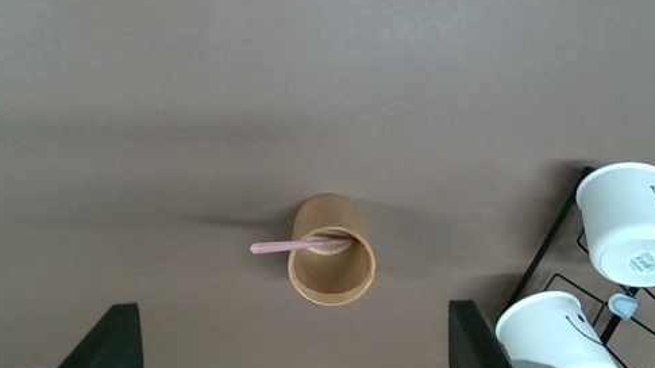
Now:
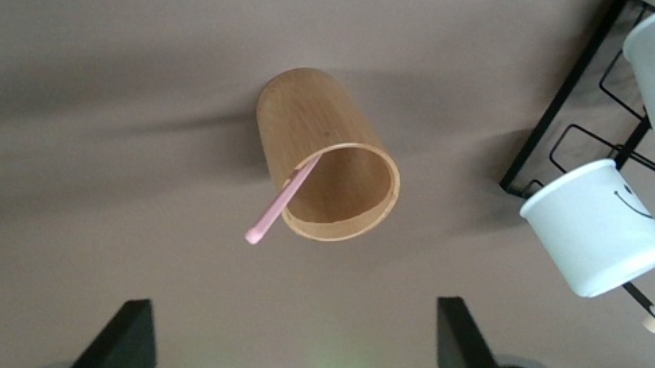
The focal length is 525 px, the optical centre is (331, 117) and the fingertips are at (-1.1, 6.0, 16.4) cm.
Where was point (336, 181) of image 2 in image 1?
[340, 273]
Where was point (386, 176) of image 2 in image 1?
[367, 262]
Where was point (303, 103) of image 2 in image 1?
[320, 207]
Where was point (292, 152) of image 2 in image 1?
[303, 232]
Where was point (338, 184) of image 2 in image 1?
[341, 276]
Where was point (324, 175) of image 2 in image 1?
[333, 269]
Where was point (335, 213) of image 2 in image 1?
[332, 289]
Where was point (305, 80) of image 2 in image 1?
[329, 197]
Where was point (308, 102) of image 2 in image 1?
[324, 207]
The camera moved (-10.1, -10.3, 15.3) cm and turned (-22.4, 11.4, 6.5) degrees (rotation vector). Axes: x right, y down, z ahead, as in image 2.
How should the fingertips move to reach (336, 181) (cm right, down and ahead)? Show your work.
Same point in image 1: (340, 273)
Lens distortion: small
Corrected for the turn = (340, 273) rotated by (22.4, -11.4, -6.5) degrees = (241, 68)
Parallax in y = 68 - 181 = -113 px
Pixels from centre = 68 - 117 = -49 px
Depth = (focal length × move down - pixels from centre × move ahead) / parallax = (525 × (-10.3) - (-49) × 15.3) / (-113) = (-5407.5 - (-749.7)) / (-113) = -4657.8 / (-113) = 41.2 cm
Right of the camera = (x - centre x) × depth / focal length = (336 - 331) × 41.2 / 525 = 0.4 cm
Down from the camera = (y - centre y) × depth / focal length = (181 - 117) × 41.2 / 525 = 5.0 cm
From the fingertips = (right, down, depth) - fingertips = (0.4, 5.0, 41.2) - (-1.1, 6.0, 16.4) = (1.5, -1.0, 24.8) cm
Between the fingers? no
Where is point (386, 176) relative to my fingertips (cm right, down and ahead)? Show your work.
Same point in image 1: (367, 262)
Lens distortion: small
Corrected for the turn = (367, 262) rotated by (22.4, -11.4, -6.5) degrees = (266, 54)
Parallax in y = 54 - 176 = -122 px
Pixels from centre = 54 - 117 = -63 px
Depth = (focal length × move down - pixels from centre × move ahead) / parallax = (525 × (-10.3) - (-63) × 15.3) / (-122) = (-5407.5 - (-963.9)) / (-122) = -4443.6 / (-122) = 36.4 cm
Right of the camera = (x - centre x) × depth / focal length = (386 - 331) × 36.4 / 525 = 3.8 cm
Down from the camera = (y - centre y) × depth / focal length = (176 - 117) × 36.4 / 525 = 4.1 cm
From the fingertips = (right, down, depth) - fingertips = (3.8, 4.1, 36.4) - (-1.1, 6.0, 16.4) = (4.9, -1.9, 20.0) cm
Between the fingers? no
